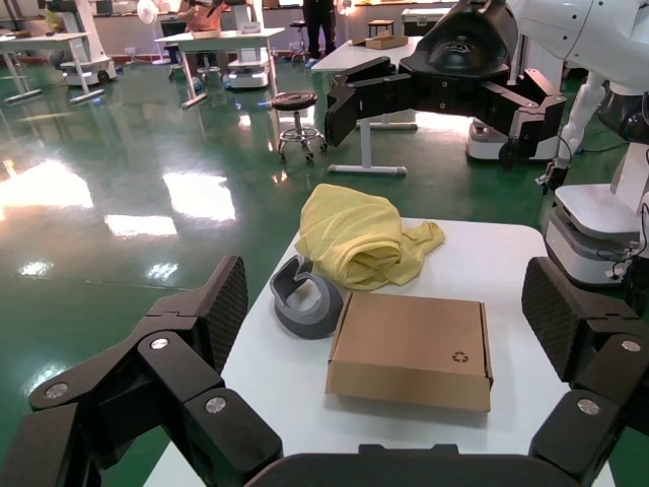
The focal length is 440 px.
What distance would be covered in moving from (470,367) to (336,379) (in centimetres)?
19.5

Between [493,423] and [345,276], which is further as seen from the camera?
[345,276]

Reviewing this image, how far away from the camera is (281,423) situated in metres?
0.625

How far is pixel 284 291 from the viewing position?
2.495 feet

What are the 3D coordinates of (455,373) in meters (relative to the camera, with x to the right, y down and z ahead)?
(0.188, 0.186, 0.615)

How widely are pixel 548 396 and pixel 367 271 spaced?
388 millimetres

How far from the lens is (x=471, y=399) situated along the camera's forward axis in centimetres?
59.9

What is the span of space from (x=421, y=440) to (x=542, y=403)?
19.9 centimetres

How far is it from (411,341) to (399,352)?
3.1cm

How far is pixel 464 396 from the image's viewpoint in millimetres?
602

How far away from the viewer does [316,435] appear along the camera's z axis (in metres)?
0.609

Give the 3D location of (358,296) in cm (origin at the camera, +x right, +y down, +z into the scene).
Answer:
(6.0, 9.2, 75.8)

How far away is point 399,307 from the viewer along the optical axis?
0.733 meters

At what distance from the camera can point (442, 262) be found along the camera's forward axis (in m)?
0.941

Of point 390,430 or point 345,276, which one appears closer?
point 390,430

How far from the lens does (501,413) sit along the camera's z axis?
62.6cm

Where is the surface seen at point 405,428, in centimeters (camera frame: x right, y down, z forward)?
(11.5, 26.2, 61.2)

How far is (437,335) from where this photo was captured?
67.8cm

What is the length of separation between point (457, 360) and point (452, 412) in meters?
0.076

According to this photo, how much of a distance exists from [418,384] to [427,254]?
0.403 m
